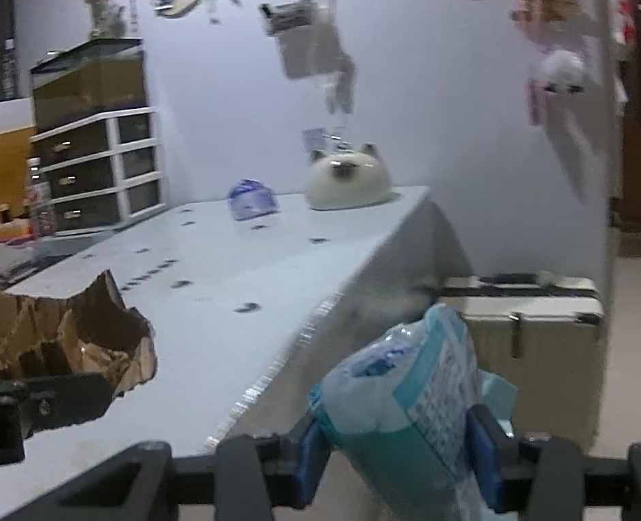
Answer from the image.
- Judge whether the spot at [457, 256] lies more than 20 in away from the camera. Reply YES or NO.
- YES.
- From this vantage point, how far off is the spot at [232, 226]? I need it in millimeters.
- Roughly 1020 mm.
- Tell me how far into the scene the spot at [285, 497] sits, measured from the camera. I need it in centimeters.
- I'd say 9.9 cm.
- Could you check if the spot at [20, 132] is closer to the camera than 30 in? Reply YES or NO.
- NO.
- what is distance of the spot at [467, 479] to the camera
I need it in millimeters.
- Around 113 mm.
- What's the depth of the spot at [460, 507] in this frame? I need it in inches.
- 4.4 in from the camera.
